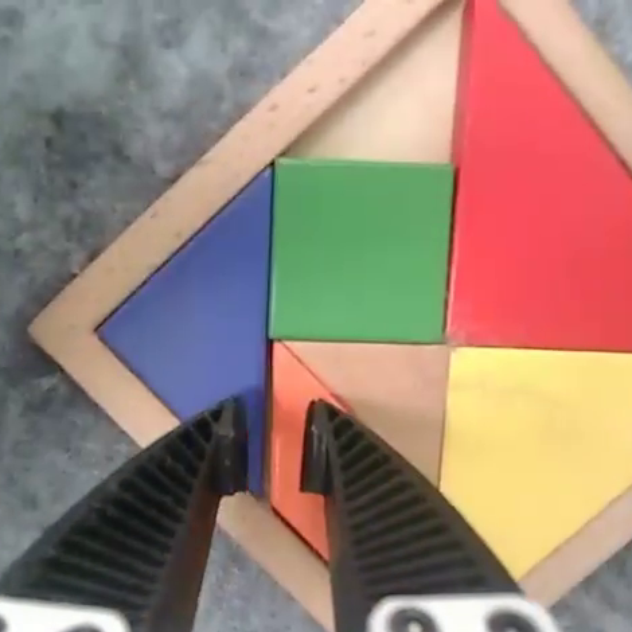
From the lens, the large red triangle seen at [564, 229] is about 123 millimeters away.
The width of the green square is 36 millimeters.
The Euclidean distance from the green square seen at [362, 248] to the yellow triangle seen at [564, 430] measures 57 millimeters.
